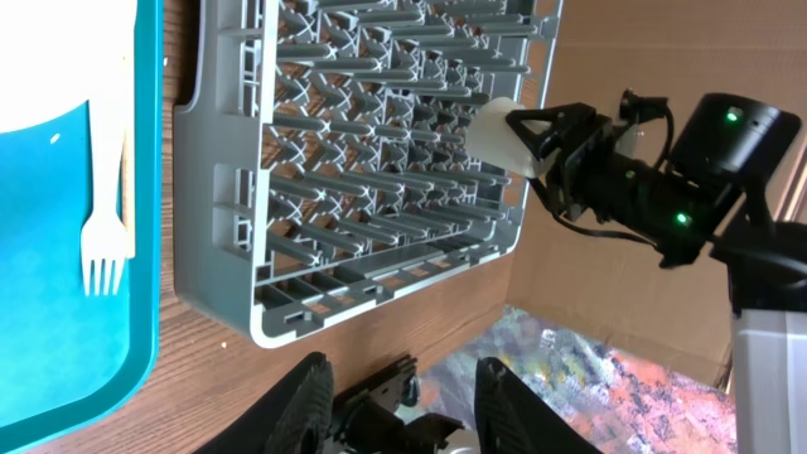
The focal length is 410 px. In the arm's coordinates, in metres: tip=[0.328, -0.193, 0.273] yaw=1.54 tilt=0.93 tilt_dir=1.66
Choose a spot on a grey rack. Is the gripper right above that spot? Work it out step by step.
Grey rack: at (341, 208)
Spot straight below the gripper: (46, 183)
Offset right in the picture ~ 0.232 m
Offset up in the picture ~ -0.073 m
Picture right, in the arm's axes = (cos(yaw), sin(yaw)) = (cos(1.54), sin(1.54)) = (0.031, 1.000)
Picture up, in the arm's axes = (-sin(yaw), cos(yaw)) = (-1.000, 0.031)
Move = offset right * picture right + offset up * picture up = 0.232 * (0.031, 1.000) + (-0.073) * (-1.000, 0.031) = (0.080, 0.230) m
Target = tip + move = (0.328, -0.193) + (0.080, 0.230) = (0.408, 0.037) m
Distance to move = sqrt(0.080**2 + 0.230**2) = 0.244 m
Lined up (within 0.02 m)? 0.244 >= 0.02, so no
